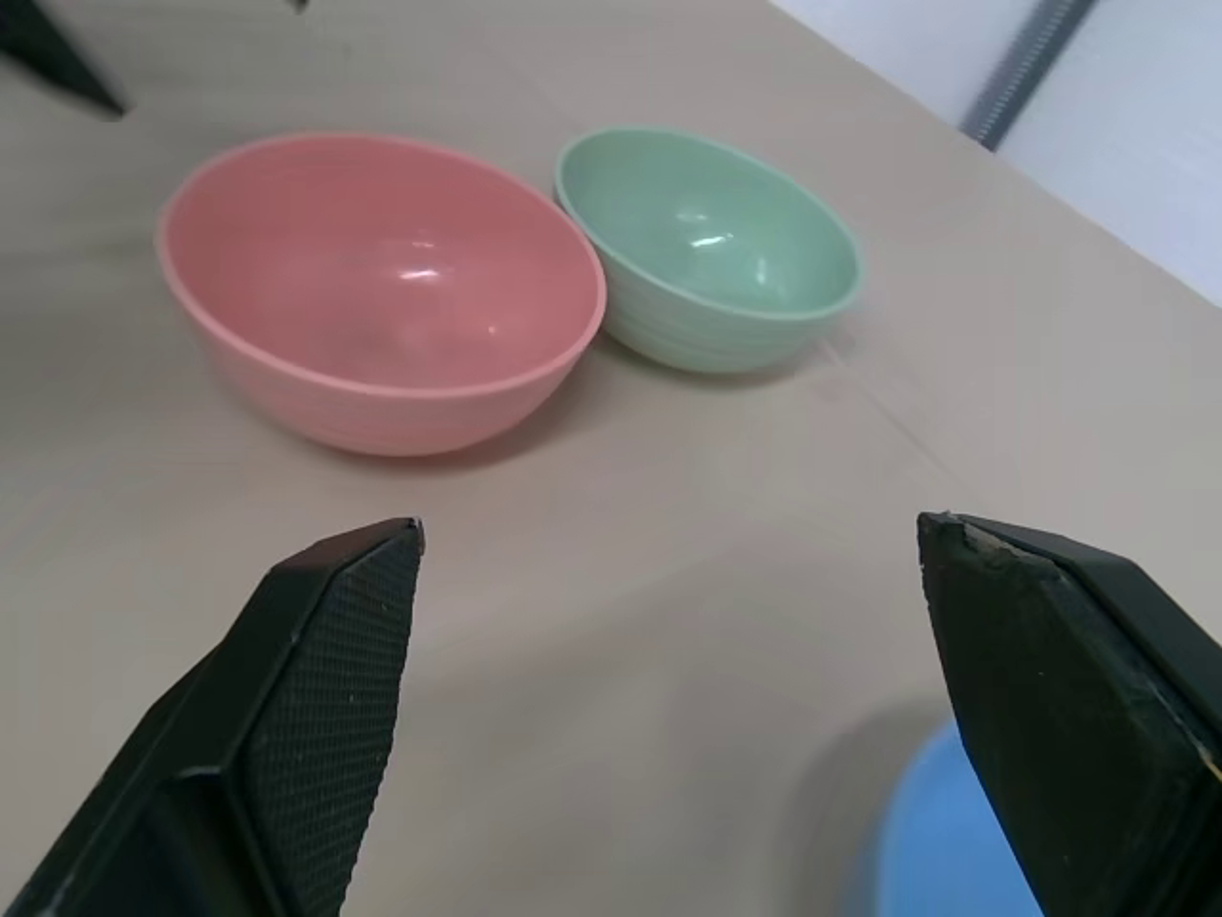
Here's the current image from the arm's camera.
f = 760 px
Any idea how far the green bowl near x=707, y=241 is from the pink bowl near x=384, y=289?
0.167 m
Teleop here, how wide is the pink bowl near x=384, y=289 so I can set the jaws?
0.128 m
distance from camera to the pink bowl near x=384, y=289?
0.296 m
